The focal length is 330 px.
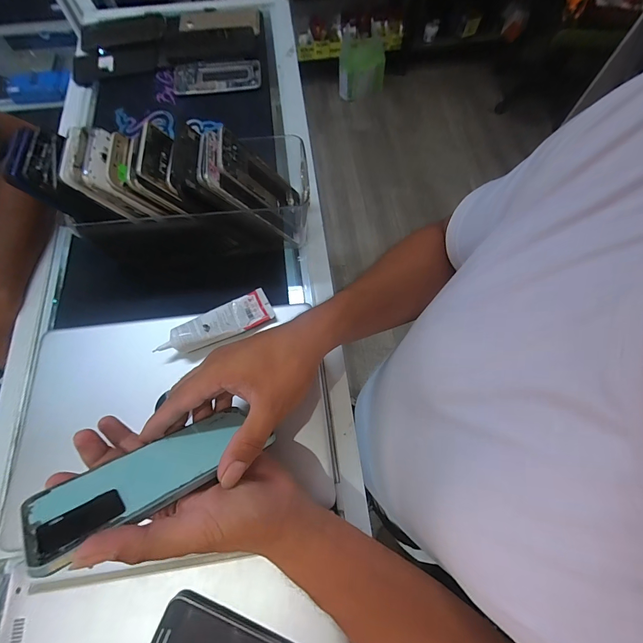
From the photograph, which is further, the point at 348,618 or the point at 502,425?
the point at 348,618

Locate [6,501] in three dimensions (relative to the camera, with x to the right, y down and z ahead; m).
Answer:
(-0.331, 0.189, 0.347)

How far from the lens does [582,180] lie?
0.645 ft

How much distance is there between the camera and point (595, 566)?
0.149 metres

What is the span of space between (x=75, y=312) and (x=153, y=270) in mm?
132

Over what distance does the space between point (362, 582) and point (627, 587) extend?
0.566ft

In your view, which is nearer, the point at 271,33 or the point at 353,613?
the point at 353,613

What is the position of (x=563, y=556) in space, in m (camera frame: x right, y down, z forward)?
(0.117, 0.114, 0.160)

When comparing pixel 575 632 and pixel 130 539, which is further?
pixel 130 539

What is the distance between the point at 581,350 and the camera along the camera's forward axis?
0.167 meters

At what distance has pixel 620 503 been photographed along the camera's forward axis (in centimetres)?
14.5

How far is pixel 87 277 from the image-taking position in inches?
17.02

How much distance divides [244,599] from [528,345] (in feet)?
1.070

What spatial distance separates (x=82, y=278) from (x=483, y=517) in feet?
1.645

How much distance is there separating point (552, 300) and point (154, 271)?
0.425 meters

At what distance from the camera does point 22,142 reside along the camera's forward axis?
330 mm

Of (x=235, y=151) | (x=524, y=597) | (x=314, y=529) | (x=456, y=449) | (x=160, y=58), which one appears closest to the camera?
(x=524, y=597)

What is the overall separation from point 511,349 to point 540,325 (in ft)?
0.068

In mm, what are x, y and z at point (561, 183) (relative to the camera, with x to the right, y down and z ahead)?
(151, -86, 208)

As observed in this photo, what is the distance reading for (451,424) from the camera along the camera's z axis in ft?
0.768

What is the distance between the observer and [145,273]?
0.425 m

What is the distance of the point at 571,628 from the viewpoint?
157 millimetres

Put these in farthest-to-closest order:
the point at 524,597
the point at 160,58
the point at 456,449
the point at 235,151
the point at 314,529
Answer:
the point at 160,58 → the point at 235,151 → the point at 314,529 → the point at 456,449 → the point at 524,597
